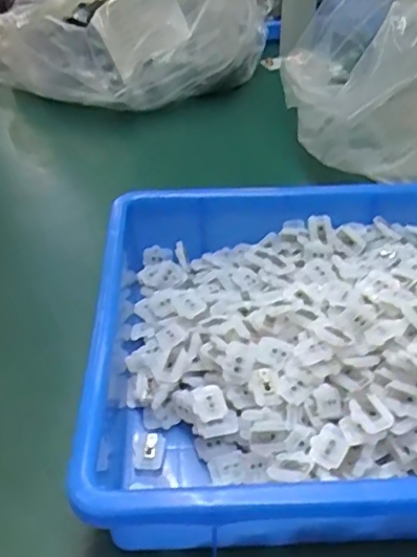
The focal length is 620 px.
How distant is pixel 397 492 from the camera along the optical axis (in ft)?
0.846

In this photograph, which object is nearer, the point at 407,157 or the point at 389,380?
the point at 389,380

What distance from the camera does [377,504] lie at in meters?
0.260

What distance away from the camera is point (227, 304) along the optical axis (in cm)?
39.1

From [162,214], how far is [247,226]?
0.064 metres

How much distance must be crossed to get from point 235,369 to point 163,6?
44.8 centimetres

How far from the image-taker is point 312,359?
32.7cm

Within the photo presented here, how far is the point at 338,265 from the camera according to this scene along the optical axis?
411mm

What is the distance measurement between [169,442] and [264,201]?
0.186 meters

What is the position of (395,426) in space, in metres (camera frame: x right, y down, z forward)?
(0.092, 0.072, 0.303)

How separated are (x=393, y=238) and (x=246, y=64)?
0.394 meters

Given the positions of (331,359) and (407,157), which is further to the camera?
(407,157)

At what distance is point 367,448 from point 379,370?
41mm

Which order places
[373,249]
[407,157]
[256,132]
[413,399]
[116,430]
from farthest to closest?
[256,132]
[407,157]
[373,249]
[116,430]
[413,399]

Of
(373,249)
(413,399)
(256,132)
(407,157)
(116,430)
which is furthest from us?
(256,132)

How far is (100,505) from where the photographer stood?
26.0 cm

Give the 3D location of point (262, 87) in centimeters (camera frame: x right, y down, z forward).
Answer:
(6.3, -22.3, 72.3)

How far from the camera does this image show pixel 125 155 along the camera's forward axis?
2.091ft

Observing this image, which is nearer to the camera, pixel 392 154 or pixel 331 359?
pixel 331 359

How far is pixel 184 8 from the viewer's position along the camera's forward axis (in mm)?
652

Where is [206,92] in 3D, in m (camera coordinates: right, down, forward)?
(-0.002, -0.212, 0.706)

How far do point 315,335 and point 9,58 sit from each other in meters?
0.587

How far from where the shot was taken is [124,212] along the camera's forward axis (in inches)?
16.80
